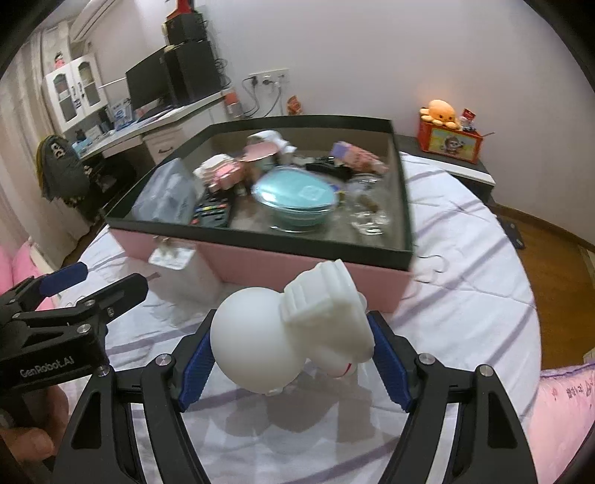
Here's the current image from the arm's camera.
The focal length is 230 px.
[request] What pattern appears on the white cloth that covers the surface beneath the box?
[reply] Greyish-purple stripes
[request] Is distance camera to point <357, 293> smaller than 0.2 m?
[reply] yes
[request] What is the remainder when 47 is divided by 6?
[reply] Five
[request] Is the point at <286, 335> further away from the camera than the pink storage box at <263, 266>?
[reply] no
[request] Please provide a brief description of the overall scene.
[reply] A black gripper with blue pads holds a smooth white object above a surface covered with a white cloth. Behind it stands an open box filled with assorted small items. The background shows an indoor room with a desk, a monitor, a white cabinet and a plain wall.
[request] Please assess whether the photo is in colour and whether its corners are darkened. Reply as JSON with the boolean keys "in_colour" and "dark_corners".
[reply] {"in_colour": true, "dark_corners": true}
